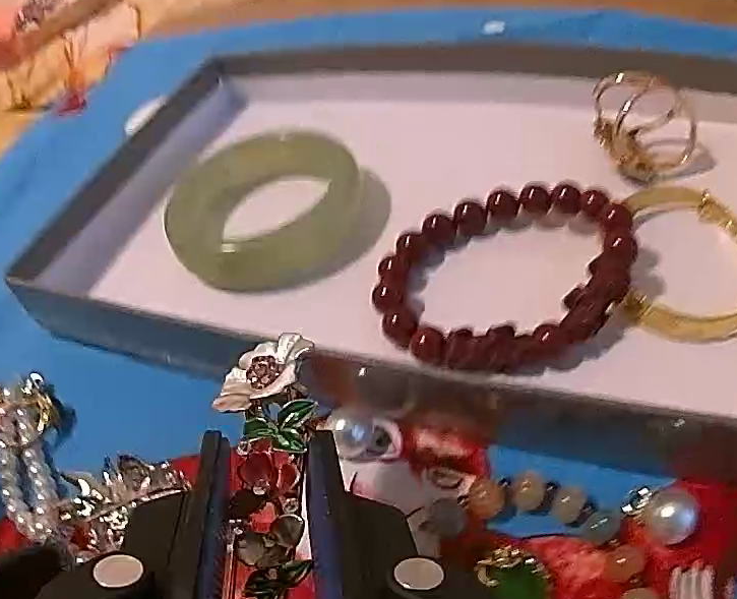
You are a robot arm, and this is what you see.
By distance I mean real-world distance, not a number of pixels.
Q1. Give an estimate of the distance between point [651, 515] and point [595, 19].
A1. 27.1 centimeters

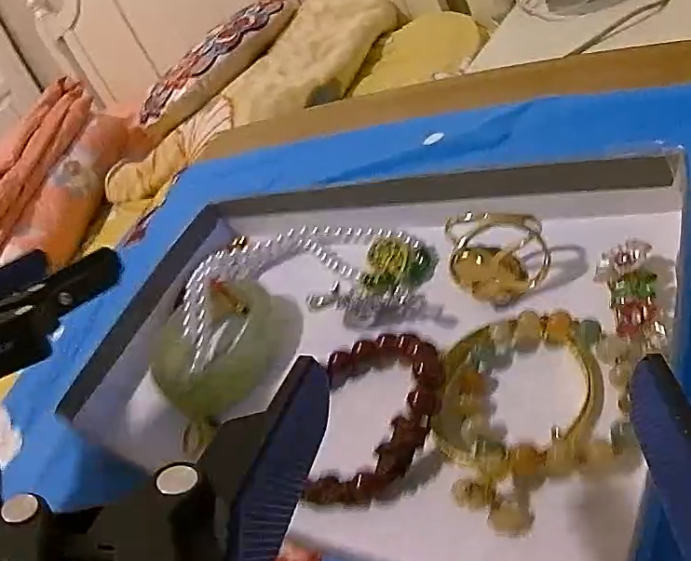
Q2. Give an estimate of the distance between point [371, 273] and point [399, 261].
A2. 1.4 centimeters

